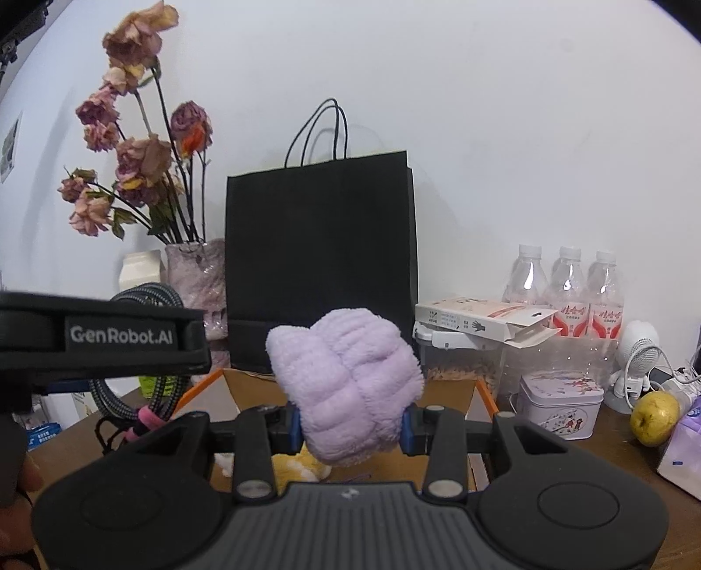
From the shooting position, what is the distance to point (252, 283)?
415mm

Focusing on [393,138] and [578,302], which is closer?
[578,302]

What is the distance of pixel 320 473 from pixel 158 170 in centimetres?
40.5

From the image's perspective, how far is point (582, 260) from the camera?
1.261 feet

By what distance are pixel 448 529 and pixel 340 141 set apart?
19.90 inches

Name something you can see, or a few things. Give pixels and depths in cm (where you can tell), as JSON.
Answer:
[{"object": "pear", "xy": [655, 419]}, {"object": "black paper bag", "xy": [322, 259], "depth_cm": 38.0}]

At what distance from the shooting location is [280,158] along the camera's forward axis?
478 millimetres

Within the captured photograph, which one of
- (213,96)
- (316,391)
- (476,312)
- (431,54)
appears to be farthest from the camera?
(213,96)

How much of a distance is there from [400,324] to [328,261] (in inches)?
4.33

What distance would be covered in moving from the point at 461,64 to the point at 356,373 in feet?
1.634

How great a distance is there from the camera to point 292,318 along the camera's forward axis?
407 millimetres

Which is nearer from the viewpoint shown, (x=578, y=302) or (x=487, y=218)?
(x=578, y=302)

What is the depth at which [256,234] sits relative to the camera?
0.401 m

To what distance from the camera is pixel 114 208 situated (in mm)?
384

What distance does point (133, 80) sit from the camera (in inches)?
11.93

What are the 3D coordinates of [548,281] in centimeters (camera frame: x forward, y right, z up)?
(40.0, 27.9, 4.9)

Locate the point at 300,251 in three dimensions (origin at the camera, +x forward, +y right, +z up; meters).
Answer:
(0.387, -0.062, 0.079)

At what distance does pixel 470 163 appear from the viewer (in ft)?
1.324
